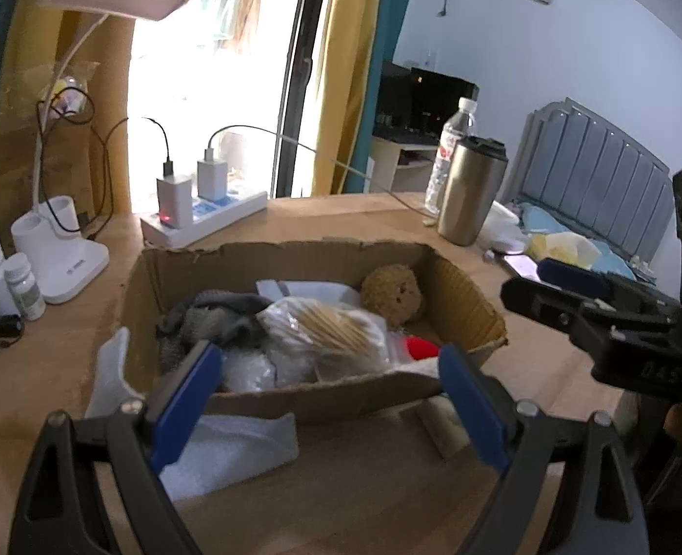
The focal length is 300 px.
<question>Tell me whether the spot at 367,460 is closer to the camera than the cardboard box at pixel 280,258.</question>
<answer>Yes.</answer>
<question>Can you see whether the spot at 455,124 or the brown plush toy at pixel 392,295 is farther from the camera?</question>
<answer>The spot at 455,124.</answer>
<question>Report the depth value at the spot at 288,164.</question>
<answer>Roughly 1.260 m.</answer>
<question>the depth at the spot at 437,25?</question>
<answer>Roughly 1.460 m.</answer>
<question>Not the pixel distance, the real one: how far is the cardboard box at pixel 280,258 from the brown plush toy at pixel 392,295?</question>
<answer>Roughly 0.096 m.</answer>
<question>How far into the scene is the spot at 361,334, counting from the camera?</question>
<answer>Roughly 0.179 m.</answer>
